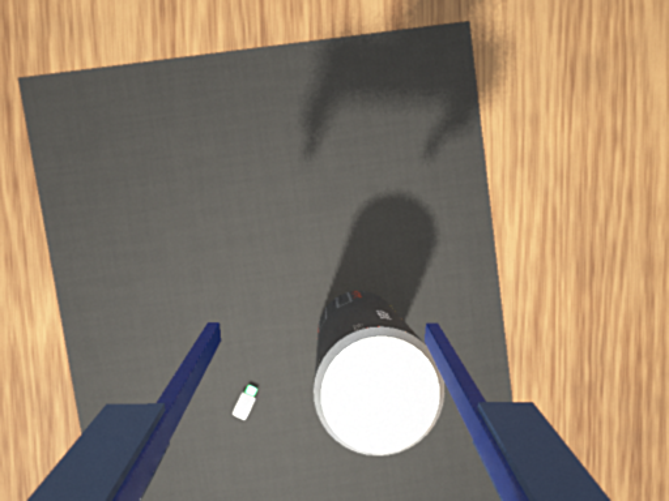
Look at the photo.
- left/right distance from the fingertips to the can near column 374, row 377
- Right 2.4 cm.
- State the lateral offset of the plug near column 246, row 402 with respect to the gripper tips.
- Left 6.4 cm.
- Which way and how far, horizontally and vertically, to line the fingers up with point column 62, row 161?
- Left 20.5 cm, up 5.9 cm.
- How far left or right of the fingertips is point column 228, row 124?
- Left 7.5 cm.
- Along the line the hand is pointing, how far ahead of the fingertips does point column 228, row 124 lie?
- 17.5 cm.
